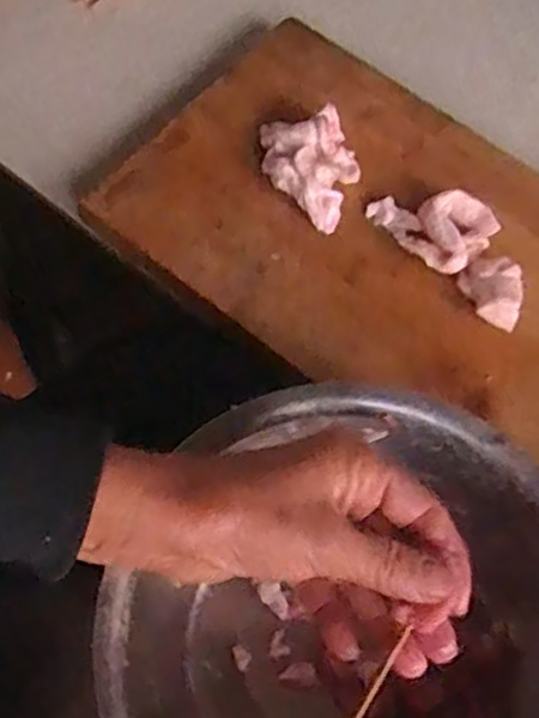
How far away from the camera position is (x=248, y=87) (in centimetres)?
49.8

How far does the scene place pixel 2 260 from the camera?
723 mm

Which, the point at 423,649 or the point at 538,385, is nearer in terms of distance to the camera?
the point at 423,649

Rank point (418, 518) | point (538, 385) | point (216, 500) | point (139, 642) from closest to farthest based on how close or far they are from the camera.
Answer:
point (216, 500) < point (418, 518) < point (139, 642) < point (538, 385)

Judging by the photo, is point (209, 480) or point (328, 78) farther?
point (328, 78)

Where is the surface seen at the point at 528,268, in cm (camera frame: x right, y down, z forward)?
(14.8, -5.2, 46.5)

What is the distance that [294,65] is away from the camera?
0.511 meters

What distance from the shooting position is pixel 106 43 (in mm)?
526

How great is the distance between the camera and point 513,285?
447 mm

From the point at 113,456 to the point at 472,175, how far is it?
1.038 ft

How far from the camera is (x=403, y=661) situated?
31.1 centimetres

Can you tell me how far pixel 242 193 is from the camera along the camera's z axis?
47.0 centimetres

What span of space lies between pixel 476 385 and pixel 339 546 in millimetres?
176

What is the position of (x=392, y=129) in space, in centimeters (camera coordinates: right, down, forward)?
(7.6, -14.3, 50.1)

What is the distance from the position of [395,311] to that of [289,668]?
20.3cm

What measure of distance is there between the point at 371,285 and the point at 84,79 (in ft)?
0.780

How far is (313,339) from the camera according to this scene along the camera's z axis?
0.442 meters

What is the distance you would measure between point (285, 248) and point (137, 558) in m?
0.221

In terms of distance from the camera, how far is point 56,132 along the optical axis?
1.615ft

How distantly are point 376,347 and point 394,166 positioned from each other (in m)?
0.120

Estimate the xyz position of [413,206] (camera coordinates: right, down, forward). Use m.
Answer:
(0.084, -0.090, 0.472)

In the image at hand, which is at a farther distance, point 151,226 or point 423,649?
point 151,226

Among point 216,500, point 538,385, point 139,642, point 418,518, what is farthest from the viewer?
point 538,385
